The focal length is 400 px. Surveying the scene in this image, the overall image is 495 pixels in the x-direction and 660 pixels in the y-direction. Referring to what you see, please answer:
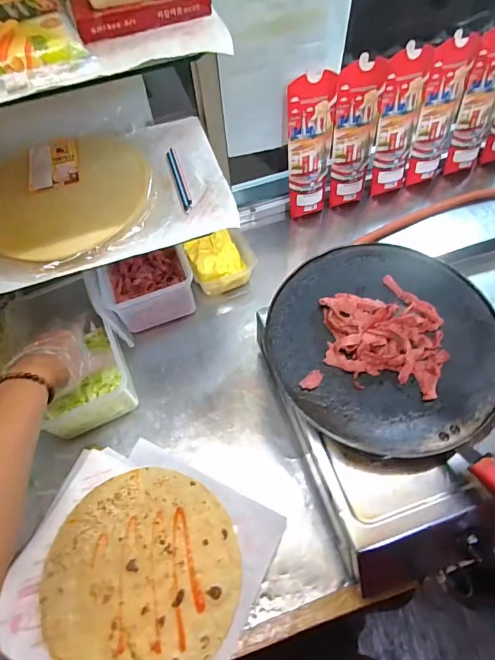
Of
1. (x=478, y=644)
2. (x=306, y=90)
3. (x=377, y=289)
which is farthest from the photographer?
(x=478, y=644)

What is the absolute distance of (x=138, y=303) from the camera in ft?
2.248

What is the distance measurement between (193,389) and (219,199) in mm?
305

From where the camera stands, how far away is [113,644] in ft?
1.625

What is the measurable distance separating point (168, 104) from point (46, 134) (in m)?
0.188

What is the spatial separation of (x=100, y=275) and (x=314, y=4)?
0.511 metres

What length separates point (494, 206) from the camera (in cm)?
86.9

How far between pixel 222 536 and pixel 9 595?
0.287 meters

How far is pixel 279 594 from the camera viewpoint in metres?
0.517

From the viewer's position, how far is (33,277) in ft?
1.602

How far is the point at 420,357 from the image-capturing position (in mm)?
514

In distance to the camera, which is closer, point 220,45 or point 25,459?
point 220,45

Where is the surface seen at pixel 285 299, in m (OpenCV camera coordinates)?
(0.053, -0.042, 0.563)

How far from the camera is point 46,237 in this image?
1.652 ft

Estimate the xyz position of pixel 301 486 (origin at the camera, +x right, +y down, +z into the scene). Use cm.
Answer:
(8.0, 23.2, 59.7)

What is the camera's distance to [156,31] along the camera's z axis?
0.363 m

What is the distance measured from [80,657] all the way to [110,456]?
239mm

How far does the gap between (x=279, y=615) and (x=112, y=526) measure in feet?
0.821

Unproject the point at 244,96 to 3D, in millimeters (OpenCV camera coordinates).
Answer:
(-5, -381, 658)

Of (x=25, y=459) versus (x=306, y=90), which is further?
(x=306, y=90)

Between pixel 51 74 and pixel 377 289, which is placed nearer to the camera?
pixel 51 74

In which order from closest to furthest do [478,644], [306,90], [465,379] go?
[465,379]
[306,90]
[478,644]

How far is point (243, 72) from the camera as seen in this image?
62.8 centimetres
